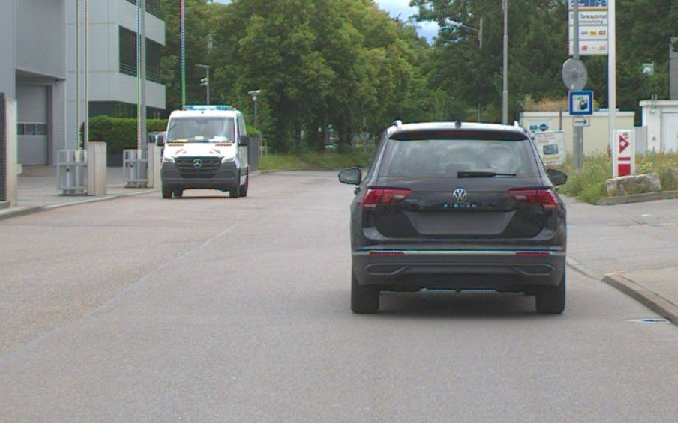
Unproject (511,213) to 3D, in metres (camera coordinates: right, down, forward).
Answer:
(1.36, 0.02, 20.27)

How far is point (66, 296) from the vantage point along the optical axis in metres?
24.5

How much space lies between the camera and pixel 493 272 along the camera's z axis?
799 inches

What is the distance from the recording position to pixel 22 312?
22261 millimetres

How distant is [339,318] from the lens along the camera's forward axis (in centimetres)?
2141

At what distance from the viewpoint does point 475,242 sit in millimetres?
20243

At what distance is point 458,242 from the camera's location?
2035 cm

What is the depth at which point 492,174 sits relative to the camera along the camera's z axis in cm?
2039

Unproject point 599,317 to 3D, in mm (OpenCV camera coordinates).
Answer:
(2211, 890, 21748)

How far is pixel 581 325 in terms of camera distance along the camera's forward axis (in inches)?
822

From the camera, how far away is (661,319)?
21.5m
